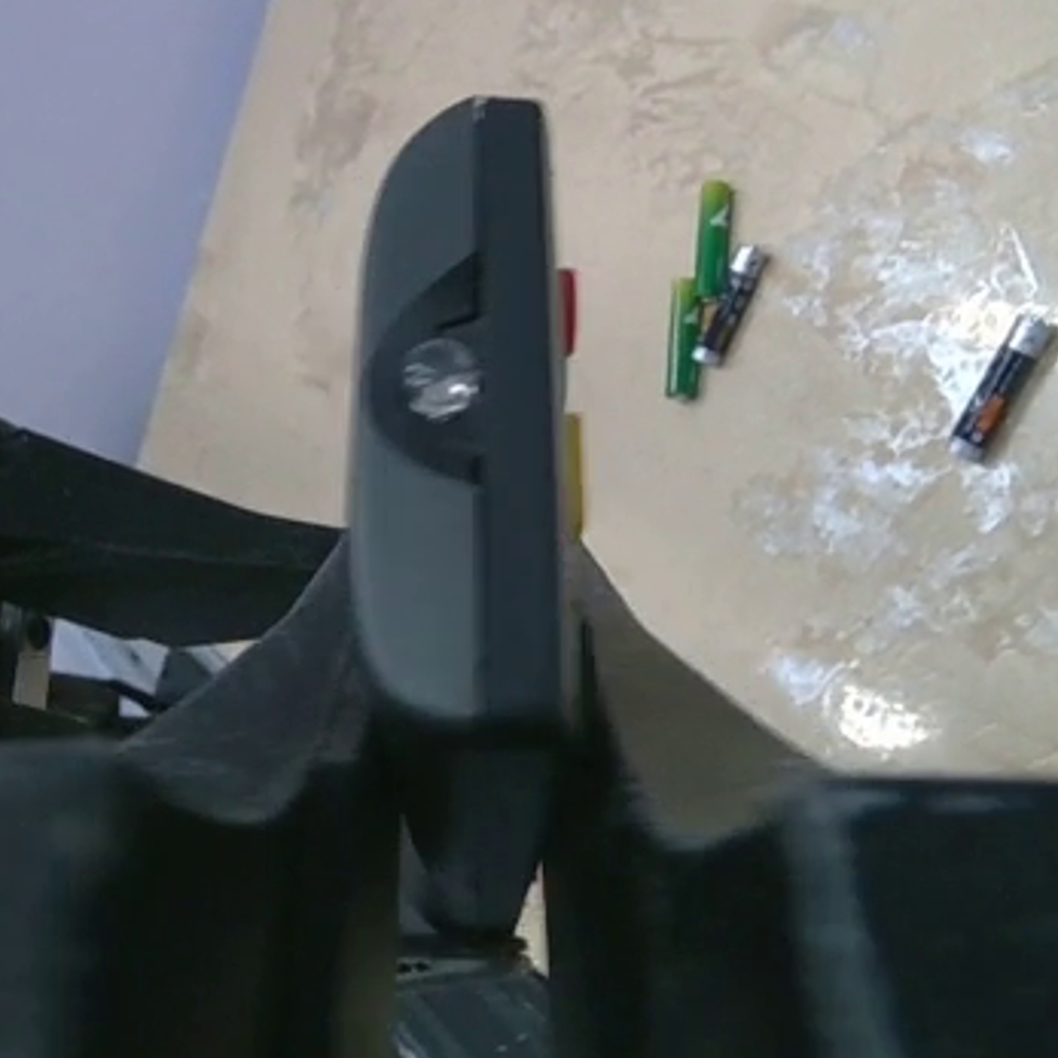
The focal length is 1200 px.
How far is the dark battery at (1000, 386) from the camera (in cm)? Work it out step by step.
Real size ≈ 4.3 cm
Endpoints: (960, 456), (1039, 319)
Size in pixels = √((1039 − 960)² + (456 − 319)²) = 158 px
Depth = focal length × real size / size in pixels = 1200 × 4.3 / 158 = 32.7 cm
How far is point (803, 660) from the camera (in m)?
0.37
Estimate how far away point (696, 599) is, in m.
0.41
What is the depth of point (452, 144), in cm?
8.8
